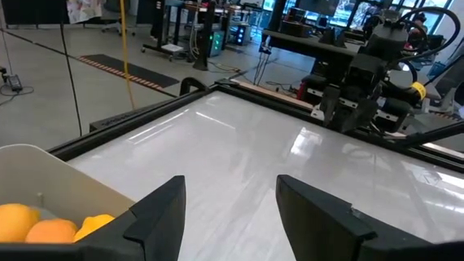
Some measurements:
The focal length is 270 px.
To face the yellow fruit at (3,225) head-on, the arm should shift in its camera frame down.
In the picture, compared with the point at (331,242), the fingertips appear higher.
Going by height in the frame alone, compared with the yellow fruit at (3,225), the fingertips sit higher.
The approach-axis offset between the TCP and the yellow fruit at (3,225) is 96 millimeters.
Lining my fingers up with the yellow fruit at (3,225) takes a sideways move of 189 millimeters left.
